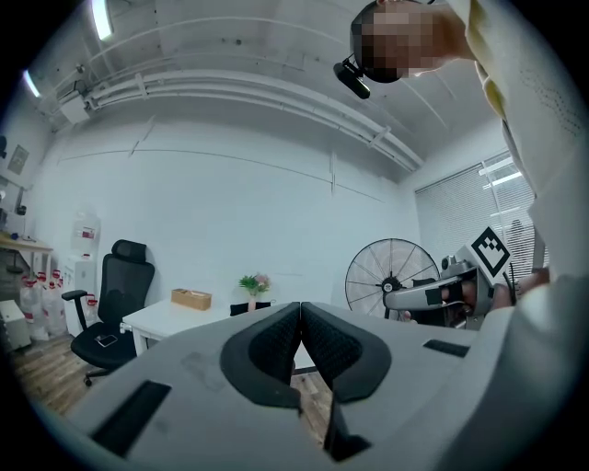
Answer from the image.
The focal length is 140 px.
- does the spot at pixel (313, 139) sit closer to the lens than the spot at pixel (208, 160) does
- No
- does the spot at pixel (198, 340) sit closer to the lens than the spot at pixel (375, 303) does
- Yes
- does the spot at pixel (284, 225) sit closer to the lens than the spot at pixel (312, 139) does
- Yes
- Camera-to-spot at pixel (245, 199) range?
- Close to 1.22 m.
